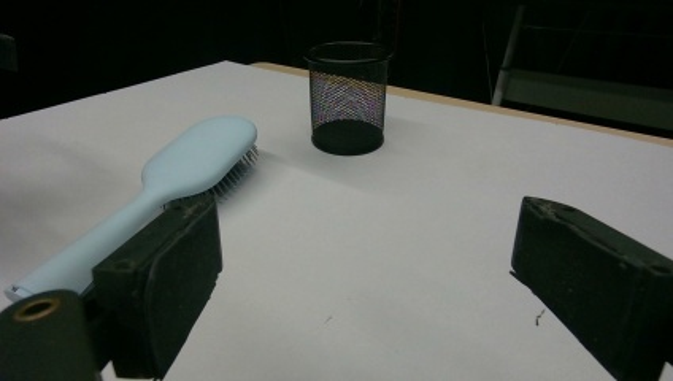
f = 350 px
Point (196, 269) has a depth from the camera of 3 in.
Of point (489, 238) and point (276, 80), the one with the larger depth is point (276, 80).
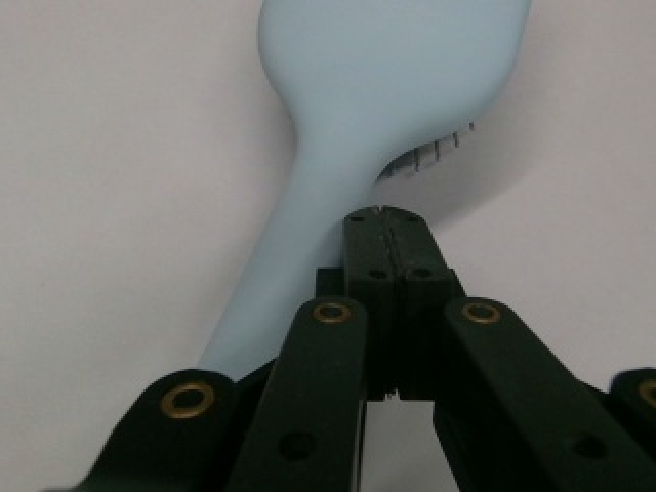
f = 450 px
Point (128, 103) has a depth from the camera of 6 in.
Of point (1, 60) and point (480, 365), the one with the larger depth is point (1, 60).
